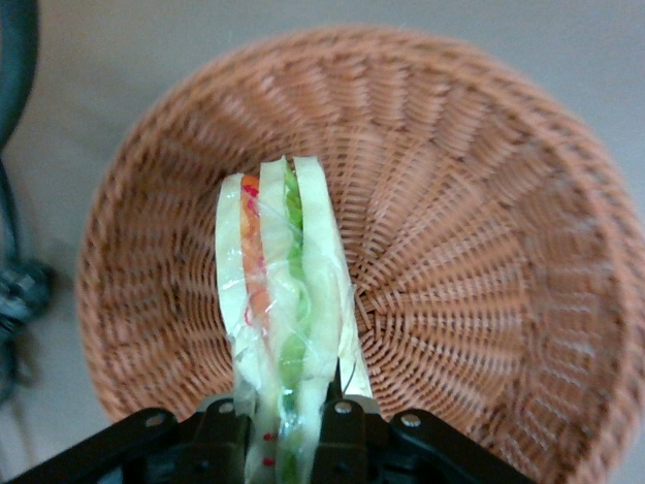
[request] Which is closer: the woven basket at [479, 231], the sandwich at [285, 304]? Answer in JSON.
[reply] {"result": "sandwich"}
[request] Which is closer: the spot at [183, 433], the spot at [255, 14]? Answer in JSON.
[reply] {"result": "spot at [183, 433]"}
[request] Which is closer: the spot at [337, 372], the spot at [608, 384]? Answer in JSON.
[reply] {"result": "spot at [337, 372]"}
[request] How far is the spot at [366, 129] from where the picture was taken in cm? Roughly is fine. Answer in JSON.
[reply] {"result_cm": 22}
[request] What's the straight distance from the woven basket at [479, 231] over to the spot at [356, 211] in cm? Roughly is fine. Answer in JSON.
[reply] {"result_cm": 7}
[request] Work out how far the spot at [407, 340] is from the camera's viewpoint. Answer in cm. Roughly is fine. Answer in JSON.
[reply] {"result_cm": 23}
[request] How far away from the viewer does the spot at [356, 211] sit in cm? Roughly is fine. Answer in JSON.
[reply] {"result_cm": 23}
